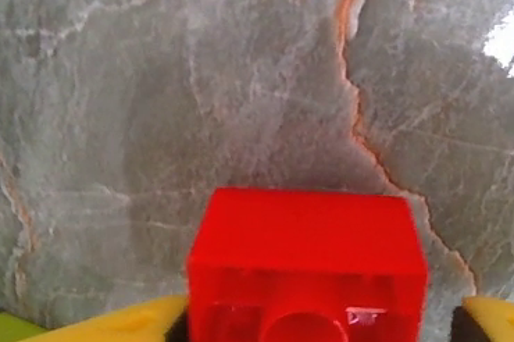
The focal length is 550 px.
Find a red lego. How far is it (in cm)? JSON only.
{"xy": [307, 282], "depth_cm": 7.2}
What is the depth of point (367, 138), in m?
0.090
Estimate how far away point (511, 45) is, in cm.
8.4
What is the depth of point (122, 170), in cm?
9.2
